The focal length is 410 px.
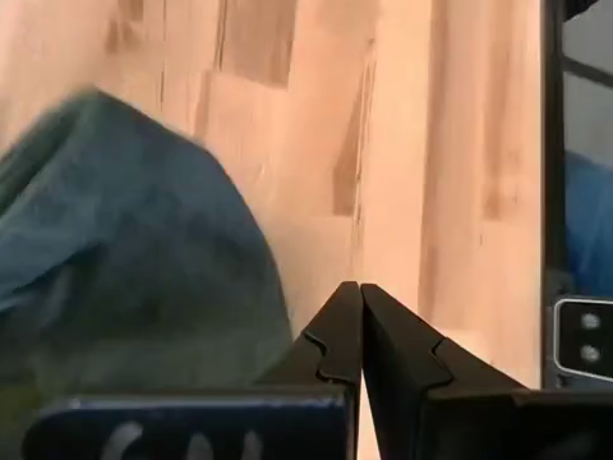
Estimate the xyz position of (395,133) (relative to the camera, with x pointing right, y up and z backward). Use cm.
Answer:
(5.6, 6.1, -25.9)

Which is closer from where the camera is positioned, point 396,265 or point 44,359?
point 44,359

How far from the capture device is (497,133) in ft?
0.94

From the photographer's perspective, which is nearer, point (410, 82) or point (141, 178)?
point (141, 178)

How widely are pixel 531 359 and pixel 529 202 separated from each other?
4.31 inches

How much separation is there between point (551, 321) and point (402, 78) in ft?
0.60

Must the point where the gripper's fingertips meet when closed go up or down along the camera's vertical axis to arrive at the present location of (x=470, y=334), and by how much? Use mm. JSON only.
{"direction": "down", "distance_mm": 47}

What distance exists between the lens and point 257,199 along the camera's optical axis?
22.7 centimetres

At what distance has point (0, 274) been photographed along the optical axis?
0.18 metres

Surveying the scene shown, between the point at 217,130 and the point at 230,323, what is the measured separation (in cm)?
10.2

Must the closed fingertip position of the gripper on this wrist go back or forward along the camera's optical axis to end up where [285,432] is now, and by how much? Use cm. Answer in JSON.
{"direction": "back", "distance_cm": 7.3}

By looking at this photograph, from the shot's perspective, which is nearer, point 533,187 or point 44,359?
point 44,359

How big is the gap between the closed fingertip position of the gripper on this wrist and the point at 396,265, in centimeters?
14.6

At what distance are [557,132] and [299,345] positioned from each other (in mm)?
317

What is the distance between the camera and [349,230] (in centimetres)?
24.2

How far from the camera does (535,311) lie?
0.28 meters

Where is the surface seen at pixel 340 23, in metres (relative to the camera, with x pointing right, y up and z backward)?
(0.022, 0.130, -0.261)

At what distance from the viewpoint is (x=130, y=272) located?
19.8cm

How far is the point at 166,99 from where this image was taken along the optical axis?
0.721 feet

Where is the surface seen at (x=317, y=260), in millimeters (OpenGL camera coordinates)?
(6, -17, -234)

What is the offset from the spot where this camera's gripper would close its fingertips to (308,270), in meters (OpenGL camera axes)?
(-0.015, -0.003, -0.123)

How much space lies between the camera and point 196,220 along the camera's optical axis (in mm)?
208

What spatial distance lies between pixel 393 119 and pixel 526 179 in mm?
113

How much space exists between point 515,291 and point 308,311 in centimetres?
14.9

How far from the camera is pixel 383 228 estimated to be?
0.25 metres
